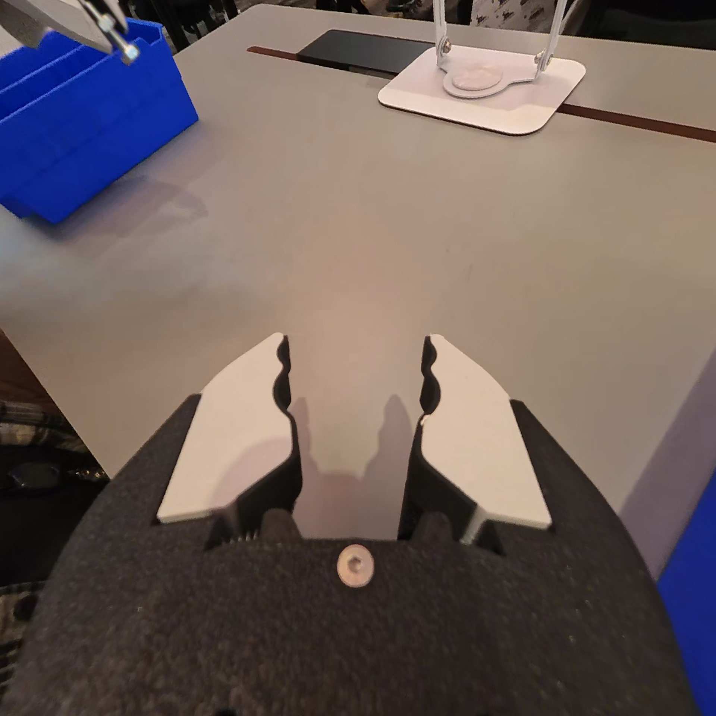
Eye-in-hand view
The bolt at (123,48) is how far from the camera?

0.214 metres

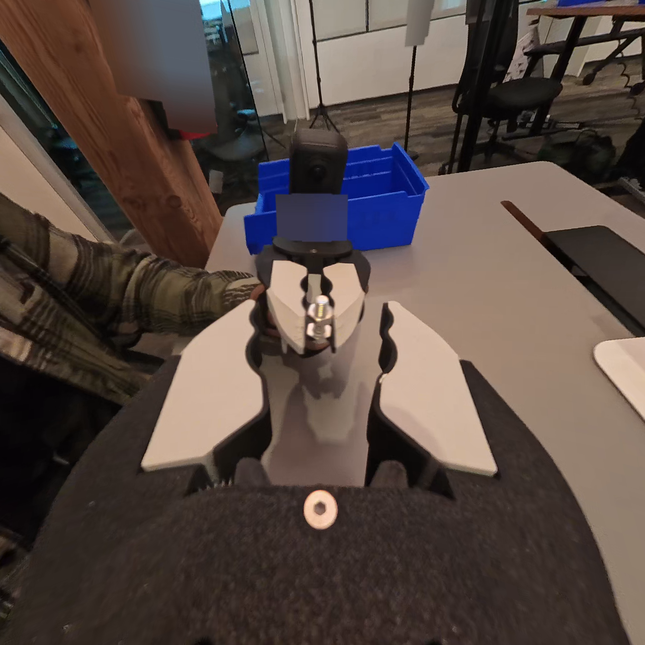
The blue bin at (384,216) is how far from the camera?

0.427 metres

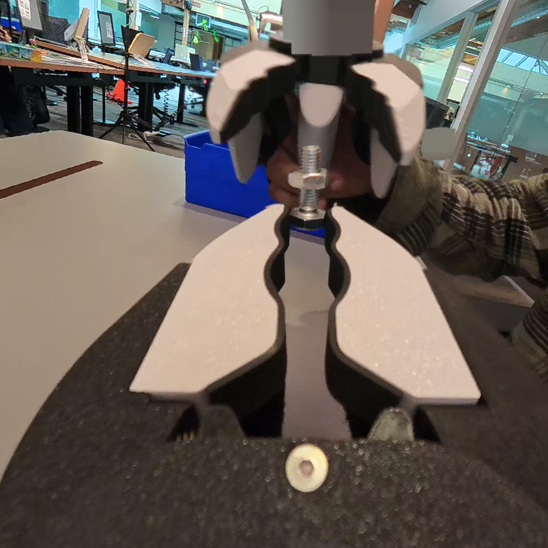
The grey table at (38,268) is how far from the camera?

0.342 metres

